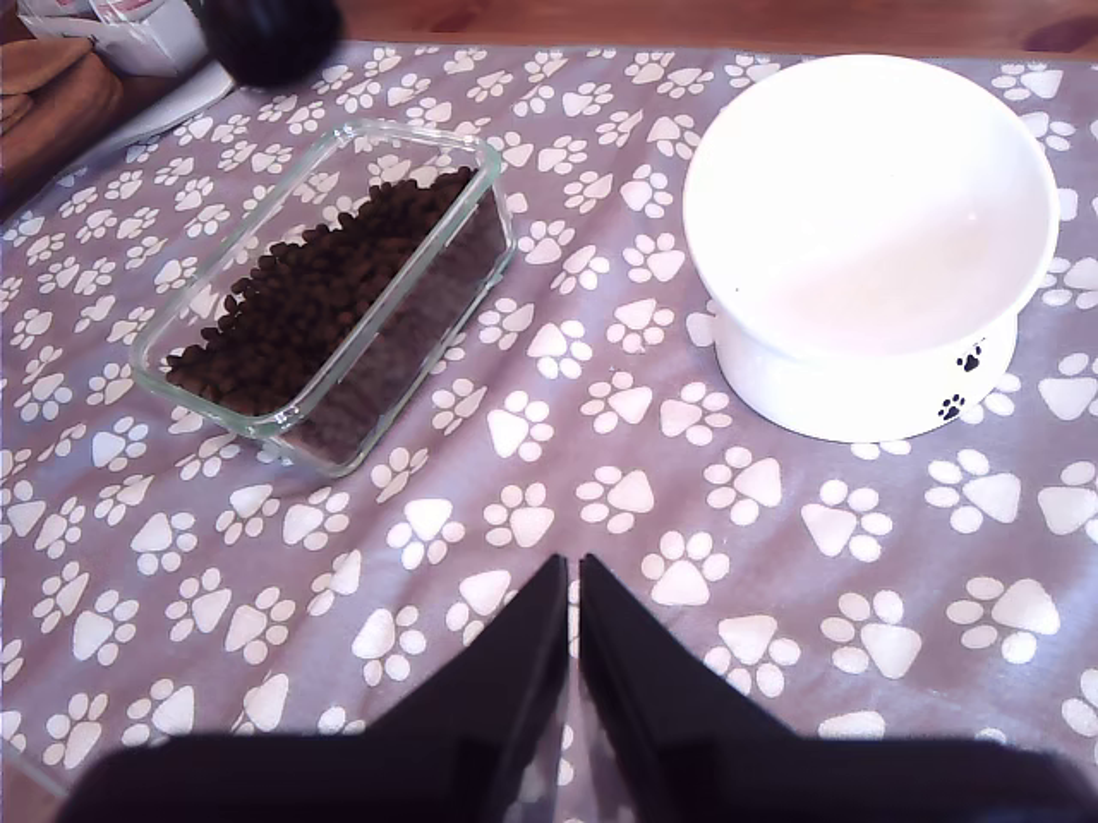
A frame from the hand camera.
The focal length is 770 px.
Seen from the camera, the white food bowl lies at a depth of 31.4 centimeters.
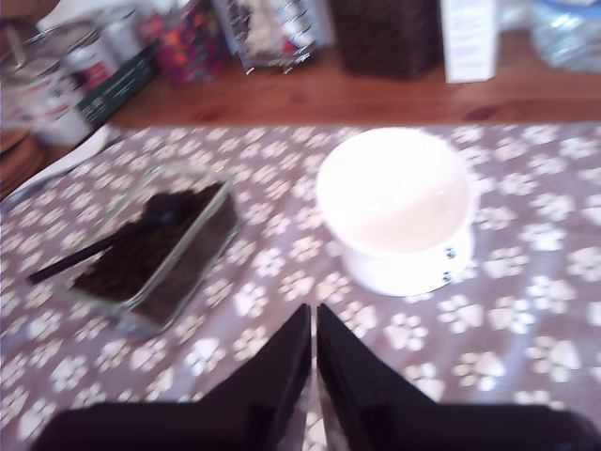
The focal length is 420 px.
Seen from the camera, the food bowl lies at a depth of 38.6 centimeters.
